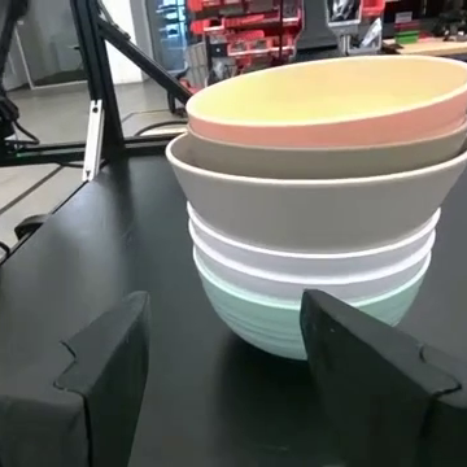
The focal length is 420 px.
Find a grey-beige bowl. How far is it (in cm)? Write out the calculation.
Location: (267, 162)
Opposite edges: (178, 157), (462, 145)
Span in the image = √((462 − 178)² + (157 − 145)²) = 284 px
Real span ≈ 14.1 cm
Distance from the camera = focal length × real span / span in the image = 420 × 14.1 / 284 = 20.9 cm
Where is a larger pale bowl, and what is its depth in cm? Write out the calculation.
Location: (348, 214)
Opposite edges: (186, 194), (448, 193)
Span in the image = √((448 − 186)² + (194 − 193)²) = 262 px
Real span ≈ 12.8 cm
Distance from the camera = focal length × real span / span in the image = 420 × 12.8 / 262 = 20.5 cm
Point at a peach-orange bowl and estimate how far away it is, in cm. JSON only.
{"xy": [354, 101], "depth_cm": 26.3}
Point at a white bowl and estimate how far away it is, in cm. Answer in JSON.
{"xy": [352, 263], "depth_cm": 20.0}
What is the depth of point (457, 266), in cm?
35.6
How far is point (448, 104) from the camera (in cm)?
17.3
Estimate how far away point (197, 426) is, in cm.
24.8
